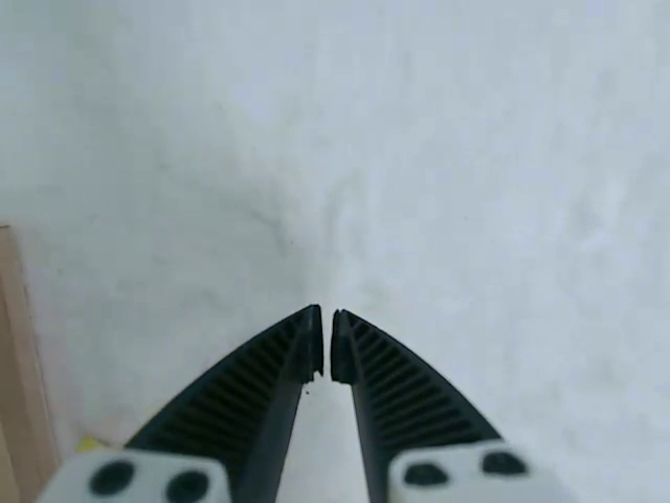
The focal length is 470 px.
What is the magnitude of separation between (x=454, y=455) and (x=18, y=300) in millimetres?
141

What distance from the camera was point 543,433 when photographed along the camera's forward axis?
148mm

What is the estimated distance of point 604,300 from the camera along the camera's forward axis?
0.456 feet

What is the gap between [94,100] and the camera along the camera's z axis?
0.447 feet

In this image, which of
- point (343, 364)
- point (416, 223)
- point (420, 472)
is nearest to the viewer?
point (420, 472)

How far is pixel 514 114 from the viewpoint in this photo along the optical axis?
0.131 m

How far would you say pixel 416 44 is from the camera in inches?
5.05

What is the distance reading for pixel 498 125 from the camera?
0.431 ft

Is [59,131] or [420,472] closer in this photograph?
[420,472]

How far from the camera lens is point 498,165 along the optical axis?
0.437 ft

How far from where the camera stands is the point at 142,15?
0.429 ft

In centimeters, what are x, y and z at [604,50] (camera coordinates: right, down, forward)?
(6.9, -5.4, 12.6)

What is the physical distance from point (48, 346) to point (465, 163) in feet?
0.465

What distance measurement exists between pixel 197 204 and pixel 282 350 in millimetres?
55

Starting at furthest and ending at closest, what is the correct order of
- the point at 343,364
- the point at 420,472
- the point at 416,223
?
the point at 416,223, the point at 343,364, the point at 420,472

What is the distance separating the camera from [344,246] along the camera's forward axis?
0.460 feet

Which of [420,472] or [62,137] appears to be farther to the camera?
[62,137]

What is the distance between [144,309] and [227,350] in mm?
29

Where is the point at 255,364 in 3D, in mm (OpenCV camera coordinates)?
(-20, 25, 104)

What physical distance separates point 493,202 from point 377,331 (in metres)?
0.052

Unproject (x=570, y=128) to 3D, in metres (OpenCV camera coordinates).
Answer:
(0.062, -0.034, 0.130)

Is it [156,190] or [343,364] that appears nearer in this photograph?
[343,364]

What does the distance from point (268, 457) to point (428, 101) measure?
98mm
